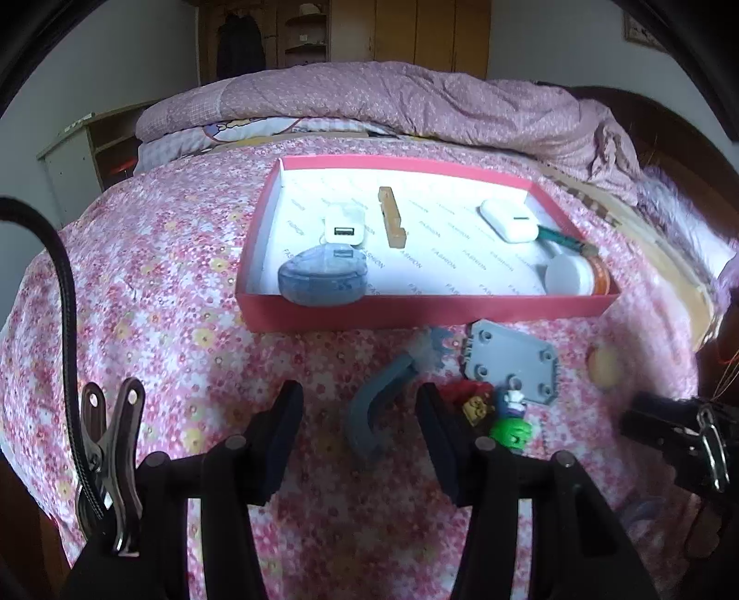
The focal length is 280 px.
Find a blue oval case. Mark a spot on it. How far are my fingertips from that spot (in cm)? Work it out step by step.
Where the fingertips would meet: pixel (356, 389), depth: about 13.1 cm
Blue oval case: pixel (324, 277), depth: about 11.5 cm
Forward = object depth - fingertip depth = 11.5 - 13.1 = -1.6 cm
Right of the fingertips: about -1.3 cm
Down from the fingertips: about -5.1 cm
Straight-line distance = sqrt(forward^2 + right^2 + down^2) = sqrt((-1.6)^2 + (-1.3)^2 + (-5.1)^2) = 5.5 cm
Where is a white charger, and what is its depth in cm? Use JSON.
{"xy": [344, 226], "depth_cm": 17.3}
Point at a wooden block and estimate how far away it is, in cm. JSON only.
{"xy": [393, 222], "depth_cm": 20.4}
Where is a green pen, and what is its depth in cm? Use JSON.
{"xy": [564, 238], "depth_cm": 19.5}
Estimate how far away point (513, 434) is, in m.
0.111
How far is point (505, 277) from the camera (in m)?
0.195
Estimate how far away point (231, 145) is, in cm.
55.6
